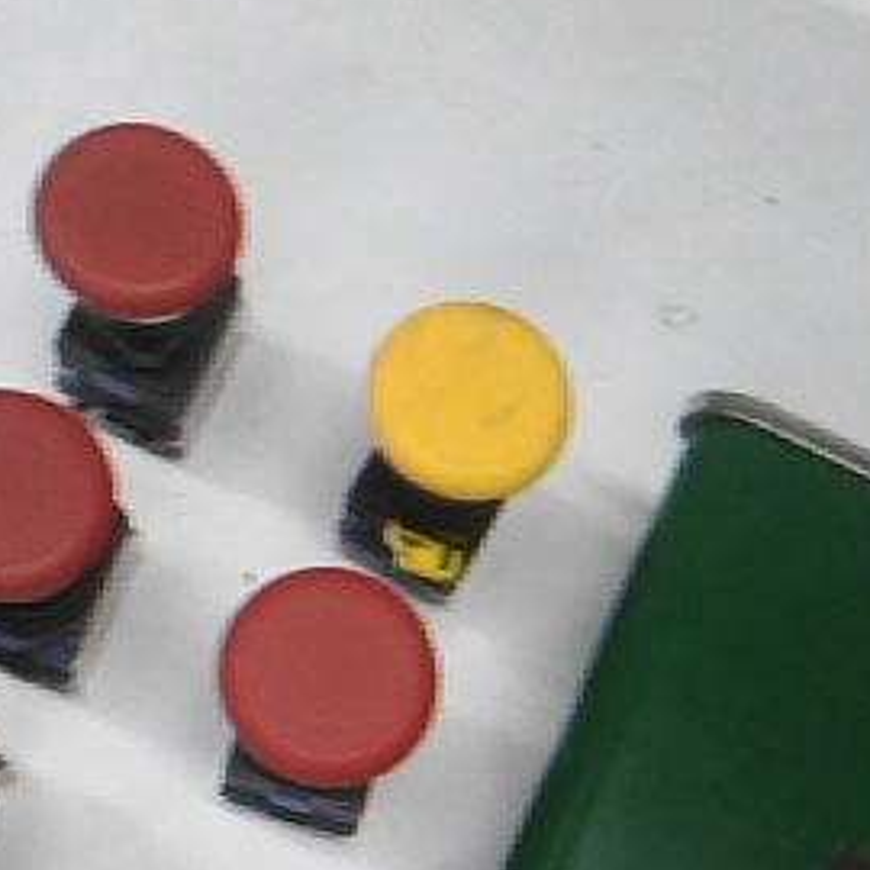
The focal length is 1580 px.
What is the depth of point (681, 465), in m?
0.299
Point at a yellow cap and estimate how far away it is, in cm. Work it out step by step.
Position in the image: (468, 381)
Endpoints: (372, 401), (568, 401)
Size in the image = 568 − 372 = 196 px
Physical size ≈ 3.6 cm
Distance = focal length × physical size / size in the image = 1580 × 3.6 / 196 = 29.0 cm
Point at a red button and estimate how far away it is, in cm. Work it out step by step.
Position in the image: (323, 655)
Endpoints: (330, 568), (330, 784)
Size in the image = 784 − 568 = 216 px
Physical size ≈ 3.7 cm
Distance = focal length × physical size / size in the image = 1580 × 3.7 / 216 = 27.1 cm
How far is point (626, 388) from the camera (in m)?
0.371
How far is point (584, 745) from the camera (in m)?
0.278
